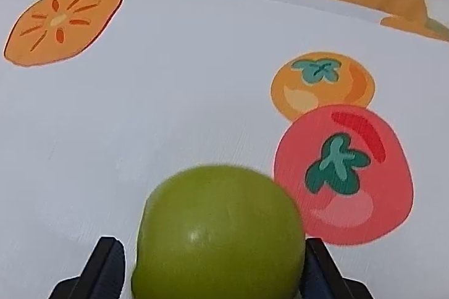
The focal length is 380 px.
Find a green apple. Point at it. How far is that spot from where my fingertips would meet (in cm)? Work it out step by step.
Where the fingertips would meet: at (210, 254), depth: about 12.9 cm
Green apple: at (222, 239), depth: about 8.9 cm
Forward = object depth - fingertip depth = 8.9 - 12.9 = -4.0 cm
Right of the fingertips: about 0.2 cm
Down from the fingertips: about -1.5 cm
Straight-line distance = sqrt(forward^2 + right^2 + down^2) = sqrt((-4.0)^2 + 0.2^2 + (-1.5)^2) = 4.3 cm
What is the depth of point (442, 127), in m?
0.147
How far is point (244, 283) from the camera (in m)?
0.089
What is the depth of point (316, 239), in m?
0.111
